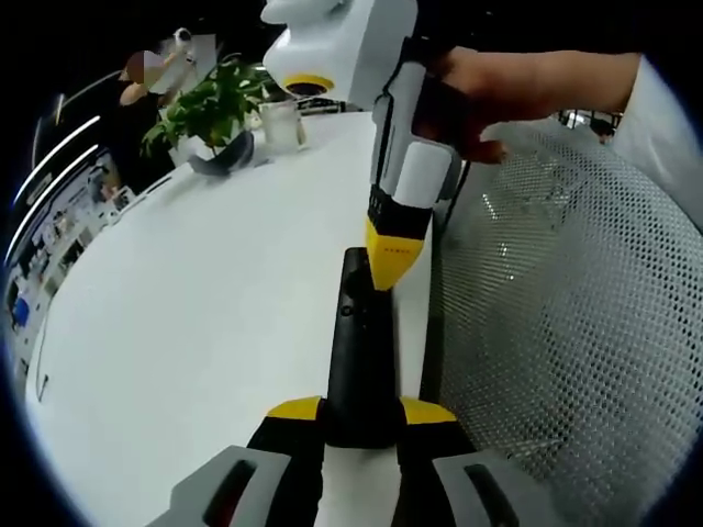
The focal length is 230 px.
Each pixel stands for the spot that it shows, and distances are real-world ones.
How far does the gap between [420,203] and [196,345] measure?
0.636 feet

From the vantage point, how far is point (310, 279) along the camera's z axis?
0.196 m

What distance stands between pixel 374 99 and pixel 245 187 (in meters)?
0.353

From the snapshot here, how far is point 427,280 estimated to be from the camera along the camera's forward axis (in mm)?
187

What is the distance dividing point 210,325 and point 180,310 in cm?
5.3

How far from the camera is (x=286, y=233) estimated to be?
24.7 centimetres

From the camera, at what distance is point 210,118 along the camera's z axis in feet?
1.185

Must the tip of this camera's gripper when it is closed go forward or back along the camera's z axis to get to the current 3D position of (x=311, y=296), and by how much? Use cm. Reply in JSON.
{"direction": "forward", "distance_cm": 5.8}

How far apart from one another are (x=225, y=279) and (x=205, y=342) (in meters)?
0.071

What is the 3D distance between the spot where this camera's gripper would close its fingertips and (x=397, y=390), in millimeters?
27

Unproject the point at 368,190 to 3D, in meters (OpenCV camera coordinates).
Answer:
(0.007, -0.128, 0.310)

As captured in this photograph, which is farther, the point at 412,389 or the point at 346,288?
the point at 346,288

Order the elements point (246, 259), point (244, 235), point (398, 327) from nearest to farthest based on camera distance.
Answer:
point (398, 327), point (246, 259), point (244, 235)

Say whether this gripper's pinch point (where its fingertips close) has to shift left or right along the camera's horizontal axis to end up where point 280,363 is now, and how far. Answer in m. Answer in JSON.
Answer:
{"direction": "left", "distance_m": 0.053}

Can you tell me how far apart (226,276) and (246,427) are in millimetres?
150

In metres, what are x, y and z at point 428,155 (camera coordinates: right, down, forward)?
(0.026, -0.050, 0.080)

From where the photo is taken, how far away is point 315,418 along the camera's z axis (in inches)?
3.03

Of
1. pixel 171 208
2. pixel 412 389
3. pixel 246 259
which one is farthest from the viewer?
pixel 171 208

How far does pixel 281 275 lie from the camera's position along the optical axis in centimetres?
20.1

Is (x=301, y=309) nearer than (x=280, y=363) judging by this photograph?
No

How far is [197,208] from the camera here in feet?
1.097

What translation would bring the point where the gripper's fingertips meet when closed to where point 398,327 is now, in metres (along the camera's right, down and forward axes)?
(0.026, -0.018, 0.034)

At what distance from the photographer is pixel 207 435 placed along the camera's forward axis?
103 millimetres

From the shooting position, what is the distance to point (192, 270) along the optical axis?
0.215 meters

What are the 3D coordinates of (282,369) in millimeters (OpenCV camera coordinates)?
(-54, 58, 140)

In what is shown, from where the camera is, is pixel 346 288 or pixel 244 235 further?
pixel 244 235

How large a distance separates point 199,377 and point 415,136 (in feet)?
0.662
